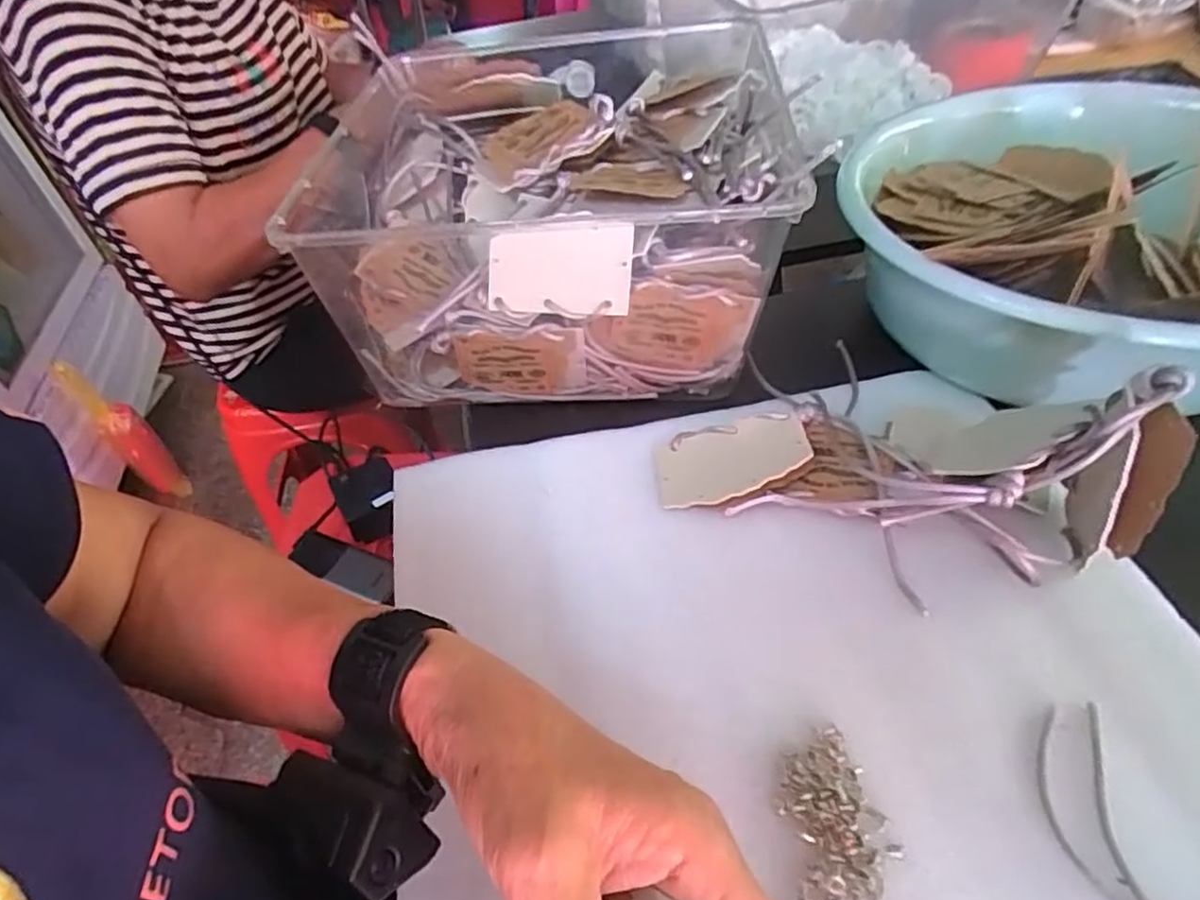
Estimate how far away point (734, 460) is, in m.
0.39
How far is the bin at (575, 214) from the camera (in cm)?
49.5
